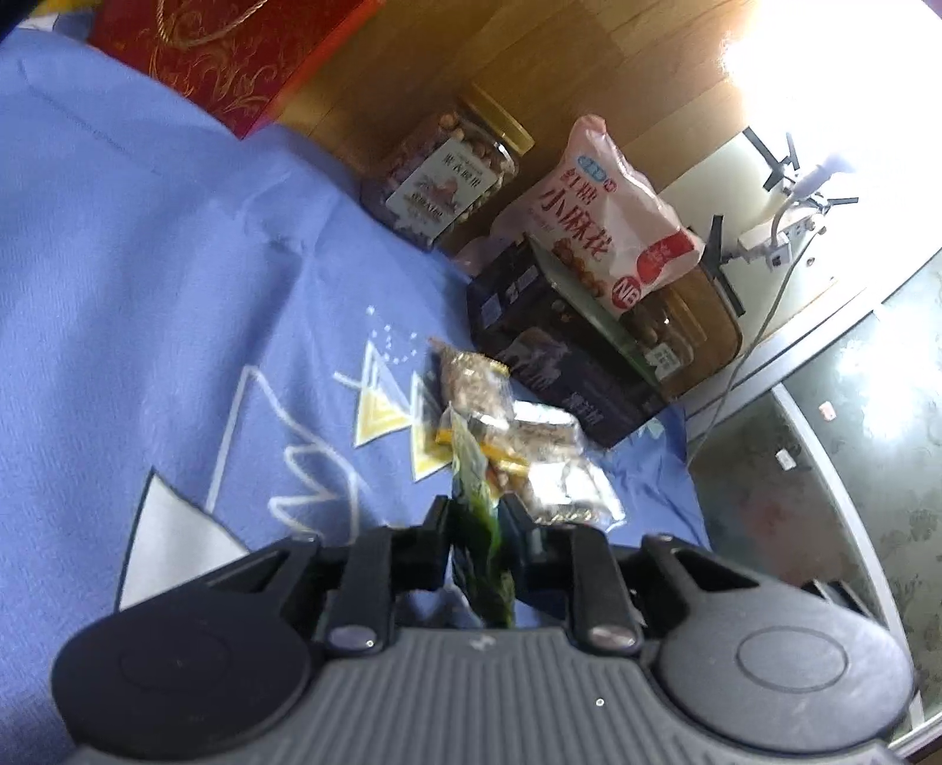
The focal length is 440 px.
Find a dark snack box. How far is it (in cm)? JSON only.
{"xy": [534, 319], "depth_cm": 35.3}
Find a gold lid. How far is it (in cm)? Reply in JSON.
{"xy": [472, 96], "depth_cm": 32.6}
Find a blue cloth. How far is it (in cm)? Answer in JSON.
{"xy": [201, 290], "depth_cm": 16.2}
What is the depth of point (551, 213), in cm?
44.1
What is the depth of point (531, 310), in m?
0.347
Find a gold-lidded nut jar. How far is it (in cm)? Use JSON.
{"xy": [456, 160], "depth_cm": 34.9}
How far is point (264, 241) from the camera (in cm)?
21.5
